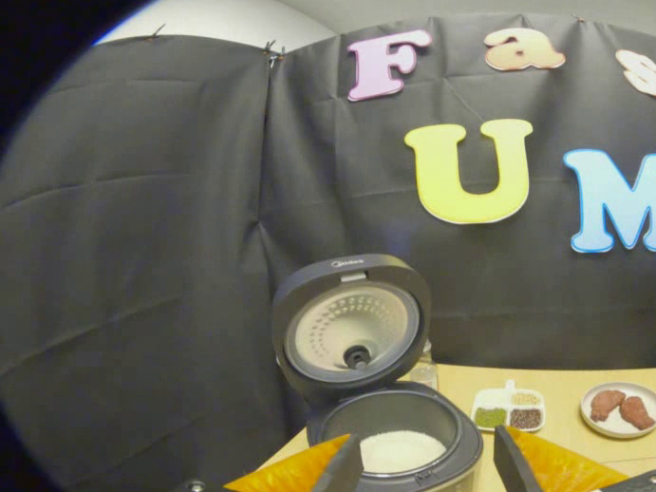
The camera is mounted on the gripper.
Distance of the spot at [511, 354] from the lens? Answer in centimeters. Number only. 69.2
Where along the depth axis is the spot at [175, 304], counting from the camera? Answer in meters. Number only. 0.805
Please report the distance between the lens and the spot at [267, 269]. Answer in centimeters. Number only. 105.4
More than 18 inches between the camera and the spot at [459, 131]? Yes.
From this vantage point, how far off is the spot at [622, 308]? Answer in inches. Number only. 20.2
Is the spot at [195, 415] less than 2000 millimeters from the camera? Yes.
